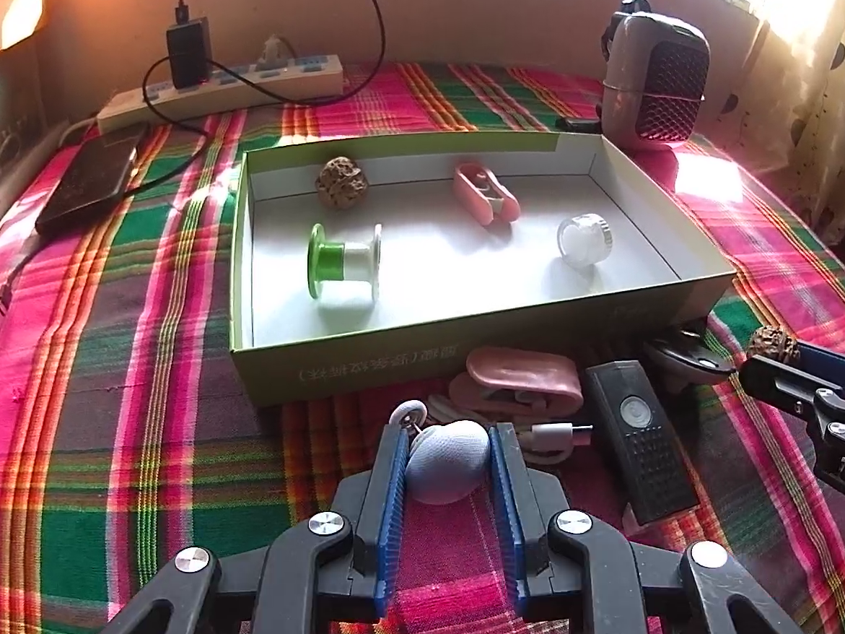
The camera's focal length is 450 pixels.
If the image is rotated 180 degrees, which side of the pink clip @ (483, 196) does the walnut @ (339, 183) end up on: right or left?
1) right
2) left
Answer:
1
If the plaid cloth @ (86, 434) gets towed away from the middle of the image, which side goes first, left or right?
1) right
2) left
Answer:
2
